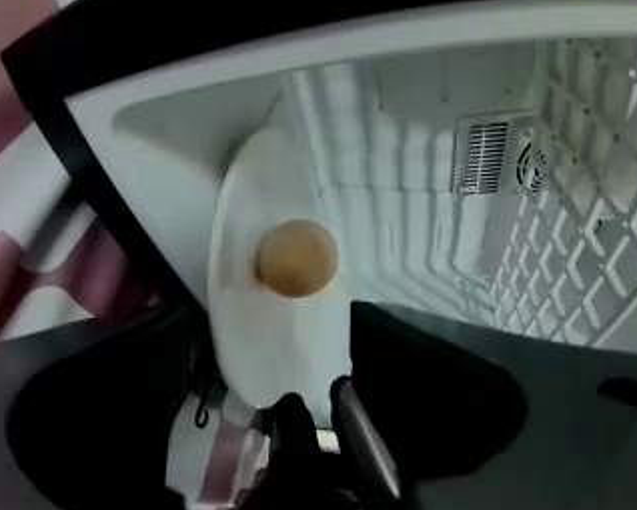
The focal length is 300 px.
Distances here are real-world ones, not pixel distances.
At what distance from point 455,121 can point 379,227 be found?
0.159 m

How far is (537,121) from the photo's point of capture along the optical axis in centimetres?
21.0

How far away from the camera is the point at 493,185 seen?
0.317 meters

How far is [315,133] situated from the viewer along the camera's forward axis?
0.932 feet

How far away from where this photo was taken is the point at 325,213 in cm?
36.6

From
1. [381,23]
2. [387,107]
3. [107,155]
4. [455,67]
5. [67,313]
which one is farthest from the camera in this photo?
[387,107]

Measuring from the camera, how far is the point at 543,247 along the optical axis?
0.236 m

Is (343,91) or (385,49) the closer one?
(385,49)

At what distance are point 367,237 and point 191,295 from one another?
29.0cm

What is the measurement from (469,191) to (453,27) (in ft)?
1.060

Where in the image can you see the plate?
(275, 313)

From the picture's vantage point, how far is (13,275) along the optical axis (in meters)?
0.083

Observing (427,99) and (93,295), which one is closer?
(93,295)

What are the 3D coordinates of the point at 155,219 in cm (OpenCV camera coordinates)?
(-5.9, -1.1, 10.0)

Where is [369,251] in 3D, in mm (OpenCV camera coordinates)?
(69, -5, 417)

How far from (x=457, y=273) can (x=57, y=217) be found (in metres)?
0.445

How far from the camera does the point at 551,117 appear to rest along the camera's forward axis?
18.8 cm

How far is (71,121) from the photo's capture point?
65mm
